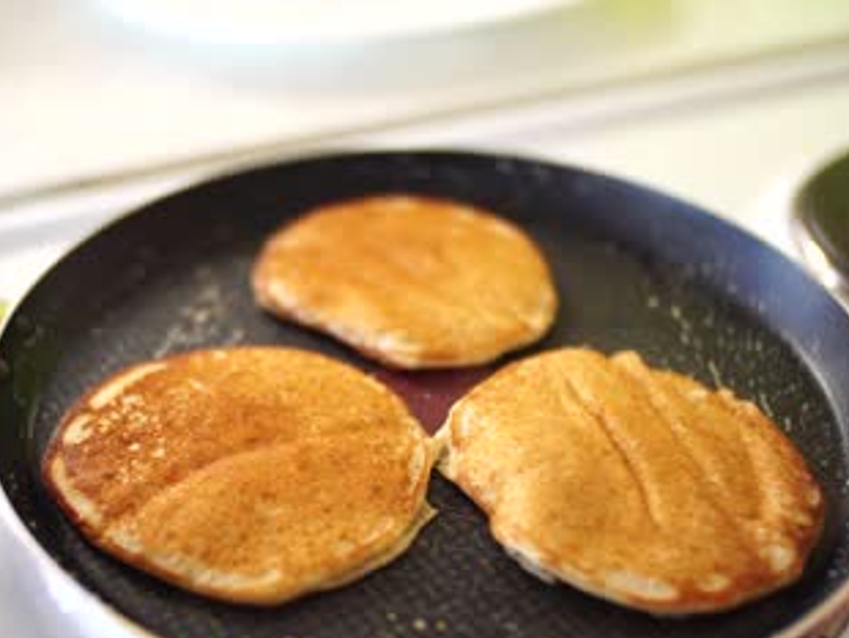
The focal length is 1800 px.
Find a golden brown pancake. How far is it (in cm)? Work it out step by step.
Position in the image: (245, 472)
Endpoints: (45, 461), (425, 483)
Apparent size = √((425 - 45)² + (483 - 461)²) = 381 px
Physical size ≈ 10.0 cm
Depth = focal length · physical size / apparent size = 1800 · 10.0 / 381 = 47.2 cm
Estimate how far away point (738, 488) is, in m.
0.467
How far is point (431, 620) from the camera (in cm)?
44.1
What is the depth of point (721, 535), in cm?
45.2
